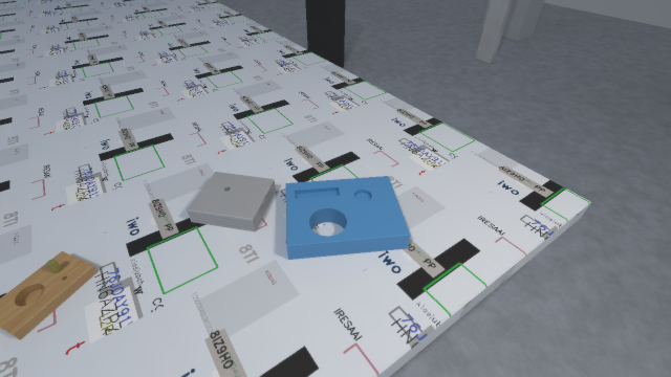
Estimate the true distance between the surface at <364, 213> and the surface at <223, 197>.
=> 15 cm
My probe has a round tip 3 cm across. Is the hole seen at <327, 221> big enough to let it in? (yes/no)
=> Yes
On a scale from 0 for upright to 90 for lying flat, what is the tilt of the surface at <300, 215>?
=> 90 deg
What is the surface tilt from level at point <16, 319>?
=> 0 deg
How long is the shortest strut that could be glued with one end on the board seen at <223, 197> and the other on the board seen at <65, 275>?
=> 9 cm
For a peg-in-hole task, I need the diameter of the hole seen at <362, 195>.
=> 2 cm
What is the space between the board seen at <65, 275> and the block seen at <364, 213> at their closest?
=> 18 cm
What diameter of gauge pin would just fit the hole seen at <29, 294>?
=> 2 cm
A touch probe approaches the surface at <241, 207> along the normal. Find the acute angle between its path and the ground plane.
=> 90 deg
